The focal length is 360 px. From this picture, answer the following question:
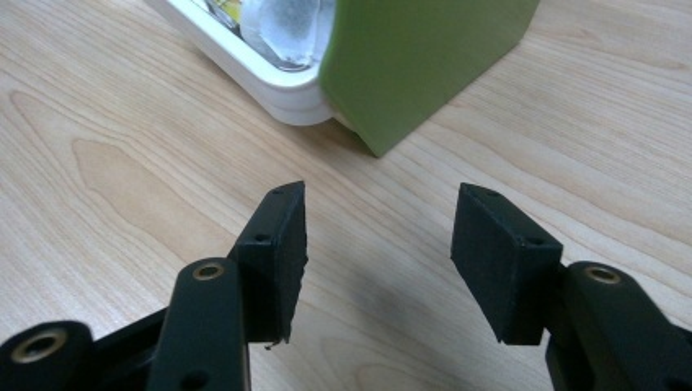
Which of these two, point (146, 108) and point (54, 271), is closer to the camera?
point (54, 271)

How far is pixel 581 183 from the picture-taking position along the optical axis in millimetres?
156

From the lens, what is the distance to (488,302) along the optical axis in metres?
0.08

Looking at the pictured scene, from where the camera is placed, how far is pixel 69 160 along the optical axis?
0.560ft

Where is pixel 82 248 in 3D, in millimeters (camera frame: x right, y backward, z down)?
(-110, -147, 22)

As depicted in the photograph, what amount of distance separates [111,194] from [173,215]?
33 mm

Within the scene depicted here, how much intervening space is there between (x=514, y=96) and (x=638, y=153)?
0.201 ft

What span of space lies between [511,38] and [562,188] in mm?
88

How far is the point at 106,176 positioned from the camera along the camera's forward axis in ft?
0.54

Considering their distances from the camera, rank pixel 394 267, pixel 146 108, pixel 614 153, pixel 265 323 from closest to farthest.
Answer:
pixel 265 323 < pixel 394 267 < pixel 614 153 < pixel 146 108

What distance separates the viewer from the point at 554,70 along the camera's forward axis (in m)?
0.19

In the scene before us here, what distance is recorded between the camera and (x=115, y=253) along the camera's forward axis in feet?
0.48

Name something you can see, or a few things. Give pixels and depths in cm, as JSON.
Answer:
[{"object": "box", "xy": [270, 77], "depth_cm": 11.1}]

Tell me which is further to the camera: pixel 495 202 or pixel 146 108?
pixel 146 108

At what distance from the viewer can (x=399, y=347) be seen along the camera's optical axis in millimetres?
125

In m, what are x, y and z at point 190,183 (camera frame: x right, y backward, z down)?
(-0.071, -0.162, -0.005)

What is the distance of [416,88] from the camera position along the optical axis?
0.487ft

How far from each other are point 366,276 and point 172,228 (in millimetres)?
84
